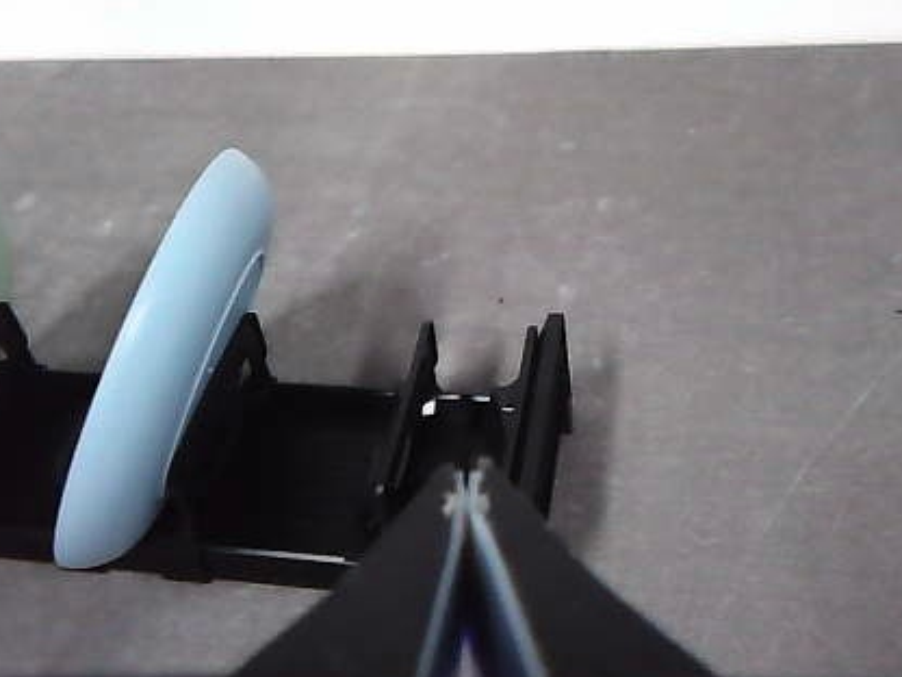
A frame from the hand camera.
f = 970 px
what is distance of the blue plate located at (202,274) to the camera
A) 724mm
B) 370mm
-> B)
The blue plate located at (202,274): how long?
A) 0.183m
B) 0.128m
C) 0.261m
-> A)
